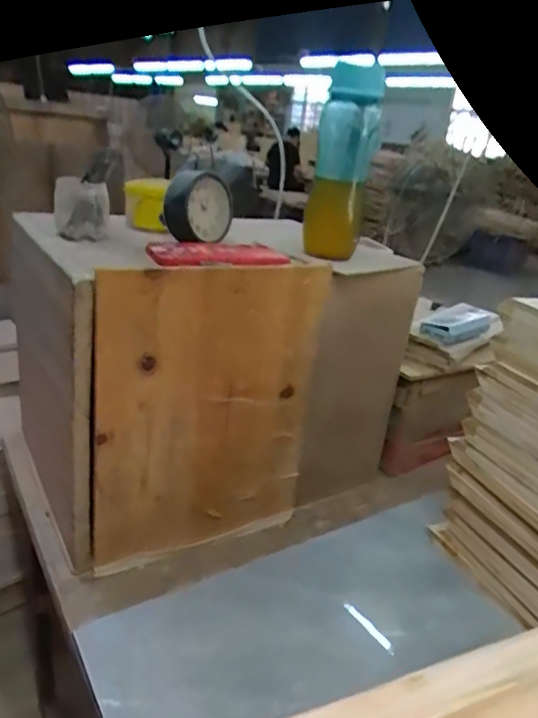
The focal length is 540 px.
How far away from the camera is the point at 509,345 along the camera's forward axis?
1.982ft

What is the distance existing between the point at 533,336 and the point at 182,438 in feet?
1.32

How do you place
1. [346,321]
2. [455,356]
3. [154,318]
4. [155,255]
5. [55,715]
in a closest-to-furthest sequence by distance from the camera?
[154,318], [155,255], [346,321], [455,356], [55,715]

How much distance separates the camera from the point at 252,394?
2.062 feet

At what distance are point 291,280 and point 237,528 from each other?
33.4cm

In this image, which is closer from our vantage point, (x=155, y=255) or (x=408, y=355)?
(x=155, y=255)

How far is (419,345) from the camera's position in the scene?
862mm

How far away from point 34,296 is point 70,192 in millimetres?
324

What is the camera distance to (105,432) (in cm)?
57.6

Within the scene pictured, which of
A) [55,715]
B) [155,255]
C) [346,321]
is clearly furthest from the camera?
[55,715]

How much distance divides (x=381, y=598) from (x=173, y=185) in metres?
0.57

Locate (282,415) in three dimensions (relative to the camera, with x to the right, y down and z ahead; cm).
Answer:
(1.6, 7.0, 66.5)

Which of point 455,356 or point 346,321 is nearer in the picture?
point 346,321

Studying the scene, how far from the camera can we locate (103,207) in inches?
25.22

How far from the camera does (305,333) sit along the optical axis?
64.0 cm

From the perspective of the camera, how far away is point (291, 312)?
24.35 inches

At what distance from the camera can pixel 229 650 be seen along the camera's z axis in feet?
1.90

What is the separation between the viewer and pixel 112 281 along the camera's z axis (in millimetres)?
512

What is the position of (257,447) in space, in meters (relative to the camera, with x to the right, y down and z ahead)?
(-0.014, 0.110, 0.667)

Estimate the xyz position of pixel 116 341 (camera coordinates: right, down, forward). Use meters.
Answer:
(-0.152, -0.018, 0.536)

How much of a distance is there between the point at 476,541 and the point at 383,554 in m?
0.12

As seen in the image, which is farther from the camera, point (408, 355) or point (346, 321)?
point (408, 355)

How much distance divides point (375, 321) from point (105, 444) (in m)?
0.38
